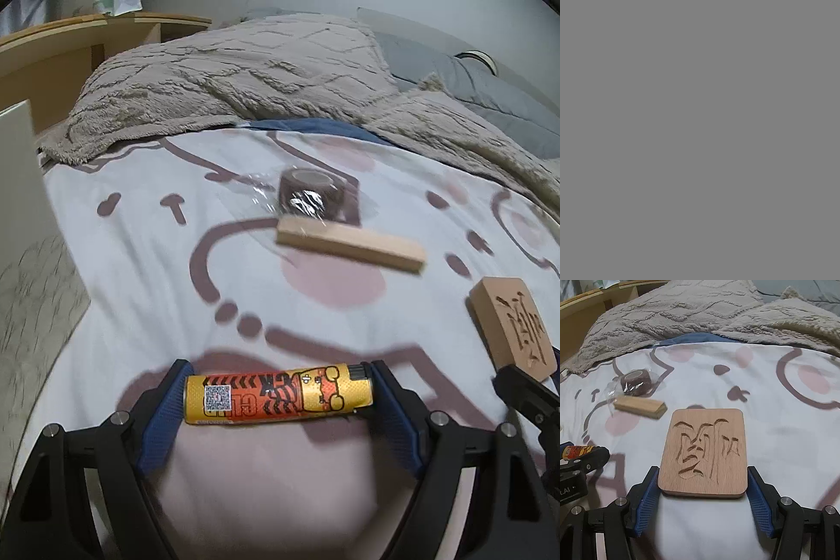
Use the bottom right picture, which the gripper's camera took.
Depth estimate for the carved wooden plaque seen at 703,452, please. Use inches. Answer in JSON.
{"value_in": 5}
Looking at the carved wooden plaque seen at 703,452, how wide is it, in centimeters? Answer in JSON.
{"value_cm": 6}
